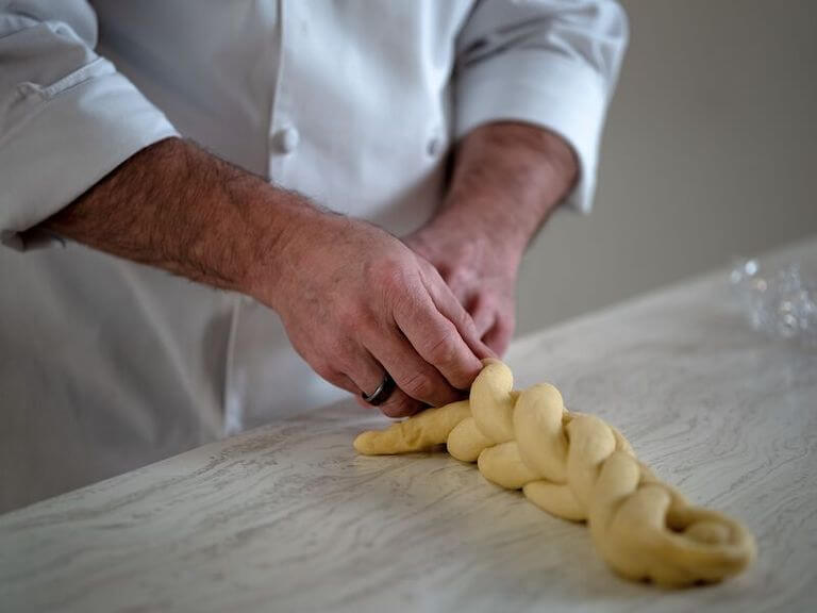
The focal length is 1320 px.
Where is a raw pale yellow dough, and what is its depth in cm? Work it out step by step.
Position in the image: (578, 478)
Opposite edges: (424, 411), (744, 567)
Size in the image = √((744 − 424)² + (567 − 411)²) = 356 px
Physical size ≈ 22.0 cm
Depth = focal length × physical size ÷ size in the image = 1320 × 22.0 ÷ 356 = 81.6 cm
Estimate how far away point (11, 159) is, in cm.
94.0
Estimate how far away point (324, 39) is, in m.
1.081
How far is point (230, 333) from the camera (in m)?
1.113
